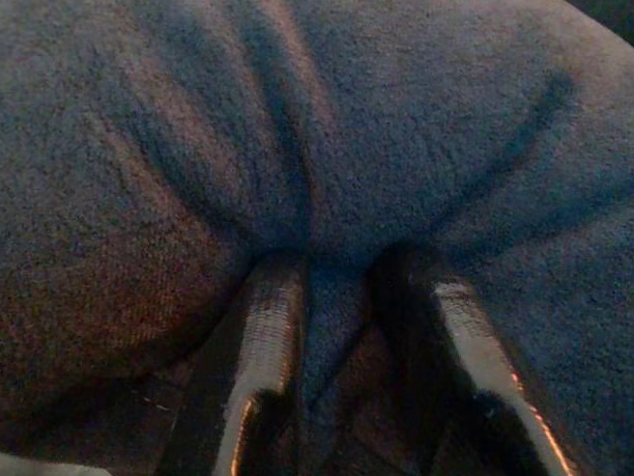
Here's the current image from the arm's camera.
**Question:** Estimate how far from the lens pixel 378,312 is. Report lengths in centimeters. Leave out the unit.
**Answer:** 9.5

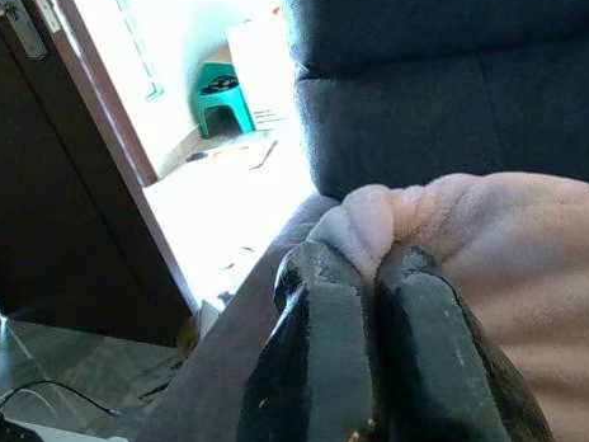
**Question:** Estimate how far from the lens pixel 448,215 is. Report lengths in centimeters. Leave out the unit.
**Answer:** 10.9

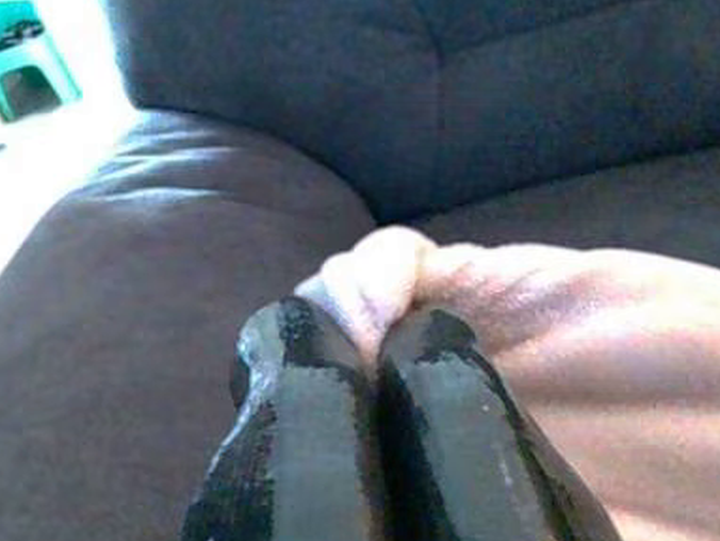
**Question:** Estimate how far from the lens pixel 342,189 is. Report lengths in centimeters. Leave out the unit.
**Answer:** 67.9

